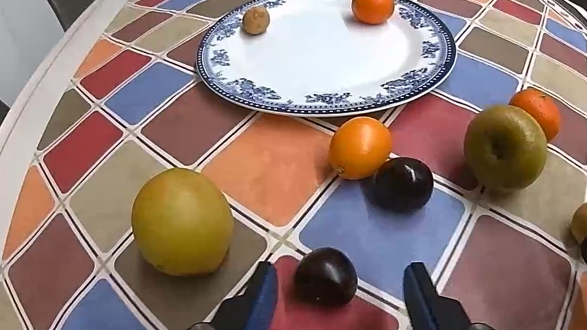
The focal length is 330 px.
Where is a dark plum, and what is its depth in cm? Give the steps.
Position in the image: (325, 283)
Edges: (292, 277), (357, 277)
Size in the image = 357 - 292 = 65 px
Real size ≈ 2.8 cm
Distance = focal length * real size / size in the image = 330 * 2.8 / 65 = 14.2 cm
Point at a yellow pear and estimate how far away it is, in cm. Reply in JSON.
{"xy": [181, 222], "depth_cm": 12.3}
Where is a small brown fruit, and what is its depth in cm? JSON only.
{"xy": [256, 20], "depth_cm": 26.1}
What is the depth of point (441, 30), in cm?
26.3
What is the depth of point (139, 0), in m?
0.380
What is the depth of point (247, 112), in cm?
21.8
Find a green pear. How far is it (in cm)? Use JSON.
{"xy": [504, 148], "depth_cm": 15.3}
